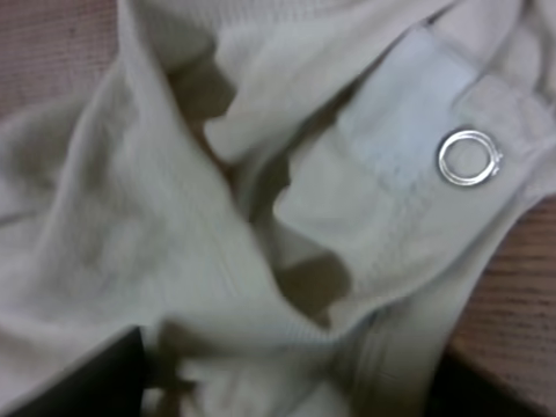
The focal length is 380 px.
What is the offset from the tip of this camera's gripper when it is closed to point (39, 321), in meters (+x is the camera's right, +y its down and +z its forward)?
(-0.069, -0.002, 0.012)

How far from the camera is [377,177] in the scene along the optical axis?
7.4cm

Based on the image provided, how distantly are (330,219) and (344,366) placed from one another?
33mm

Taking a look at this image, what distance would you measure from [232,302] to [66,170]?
5.4cm

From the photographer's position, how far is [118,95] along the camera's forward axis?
3.63 inches

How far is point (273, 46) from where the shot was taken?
88 mm

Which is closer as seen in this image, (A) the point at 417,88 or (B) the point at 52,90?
(A) the point at 417,88

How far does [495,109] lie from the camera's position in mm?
66

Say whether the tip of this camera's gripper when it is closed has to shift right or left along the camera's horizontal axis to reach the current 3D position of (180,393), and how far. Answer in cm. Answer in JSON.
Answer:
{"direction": "left", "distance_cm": 2.5}

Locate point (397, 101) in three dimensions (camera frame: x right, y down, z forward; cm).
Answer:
(2.3, -2.1, 7.2)

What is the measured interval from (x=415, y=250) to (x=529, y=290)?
0.037 m

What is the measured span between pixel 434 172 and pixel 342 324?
0.115ft

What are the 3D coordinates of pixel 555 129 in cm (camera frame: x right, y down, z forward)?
(4.9, -1.4, 6.5)

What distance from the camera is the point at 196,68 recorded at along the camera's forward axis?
92 mm

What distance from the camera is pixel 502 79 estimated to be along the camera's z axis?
6.6 cm

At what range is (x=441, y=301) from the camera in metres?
0.075

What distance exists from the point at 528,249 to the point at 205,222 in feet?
0.244

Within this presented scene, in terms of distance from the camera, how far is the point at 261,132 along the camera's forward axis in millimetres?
80

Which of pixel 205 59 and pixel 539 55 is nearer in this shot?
pixel 539 55

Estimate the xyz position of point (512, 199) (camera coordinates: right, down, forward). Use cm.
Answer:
(4.4, -0.2, 7.0)

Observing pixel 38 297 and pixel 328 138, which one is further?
pixel 38 297

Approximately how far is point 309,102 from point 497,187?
0.039 meters

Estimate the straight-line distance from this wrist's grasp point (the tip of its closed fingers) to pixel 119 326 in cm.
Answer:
4.3

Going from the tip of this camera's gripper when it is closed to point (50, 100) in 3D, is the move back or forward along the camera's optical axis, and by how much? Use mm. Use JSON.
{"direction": "forward", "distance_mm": 18}

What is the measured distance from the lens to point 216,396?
9.0cm
